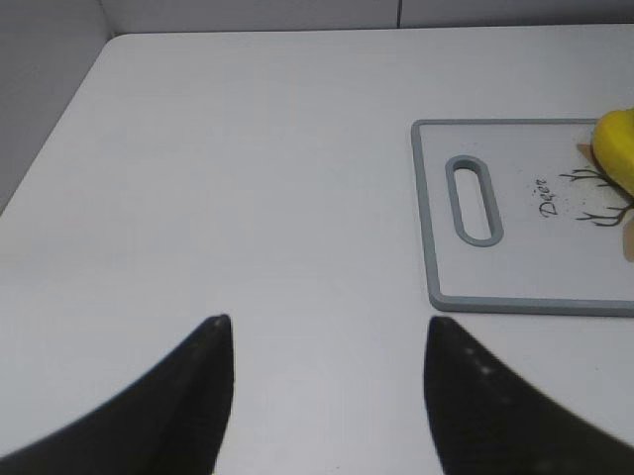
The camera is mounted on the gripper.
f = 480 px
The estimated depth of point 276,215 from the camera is 456 millimeters.
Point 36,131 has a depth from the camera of 527 millimeters.
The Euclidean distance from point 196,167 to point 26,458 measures 457 millimeters.
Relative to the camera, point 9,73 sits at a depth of 484 millimeters.
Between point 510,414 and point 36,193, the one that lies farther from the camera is point 36,193.
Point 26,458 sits 63 millimeters from the camera.
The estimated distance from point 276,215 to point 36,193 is 246 millimeters.
